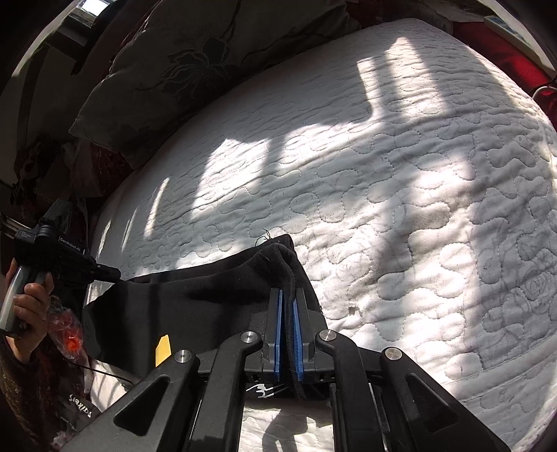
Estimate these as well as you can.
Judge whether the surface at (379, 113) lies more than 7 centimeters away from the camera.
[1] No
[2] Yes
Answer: 2
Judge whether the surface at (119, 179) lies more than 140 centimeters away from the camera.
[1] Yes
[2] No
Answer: 2
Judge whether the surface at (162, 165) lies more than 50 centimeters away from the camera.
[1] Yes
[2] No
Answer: 2
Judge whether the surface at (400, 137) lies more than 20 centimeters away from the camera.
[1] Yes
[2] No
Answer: 2
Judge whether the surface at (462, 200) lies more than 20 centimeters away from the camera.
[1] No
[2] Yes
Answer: 1
